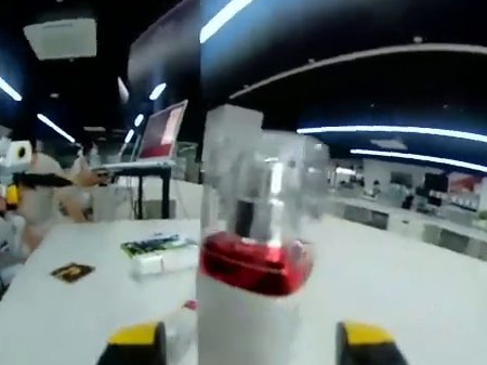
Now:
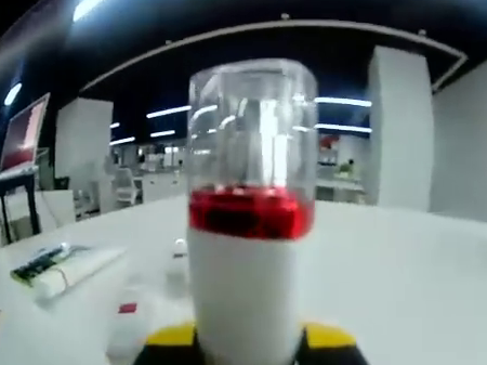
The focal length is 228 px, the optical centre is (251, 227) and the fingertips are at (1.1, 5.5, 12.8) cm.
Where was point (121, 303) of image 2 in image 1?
[188, 299]
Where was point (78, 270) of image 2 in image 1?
[180, 260]
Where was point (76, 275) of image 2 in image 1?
[177, 264]
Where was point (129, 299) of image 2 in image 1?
[193, 298]
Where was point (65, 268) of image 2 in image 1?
[168, 255]
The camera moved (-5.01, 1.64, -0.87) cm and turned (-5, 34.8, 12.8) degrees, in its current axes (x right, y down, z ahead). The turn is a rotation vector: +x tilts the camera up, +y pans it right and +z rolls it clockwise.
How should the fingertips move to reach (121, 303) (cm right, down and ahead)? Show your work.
Match in image 1: (188, 299)
Lens distortion: too large to triangulate
Depth ~ 16.2 cm
Right of the camera ~ -11.0 cm
Down from the camera ~ 6.5 cm
Offset = (right, down, depth) - fingertips = (-11.0, 6.5, 16.2) - (1.1, 5.5, 12.8) = (-12.1, 1.0, 3.4) cm
Is that point where the fingertips would close? no
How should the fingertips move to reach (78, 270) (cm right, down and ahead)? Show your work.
Match in image 1: (180, 260)
Lens distortion: too large to triangulate
Depth ~ 23.1 cm
Right of the camera ~ -22.7 cm
Down from the camera ~ 5.7 cm
Offset = (right, down, depth) - fingertips = (-22.7, 5.7, 23.1) - (1.1, 5.5, 12.8) = (-23.8, 0.2, 10.3) cm
Is that point where the fingertips would close? no
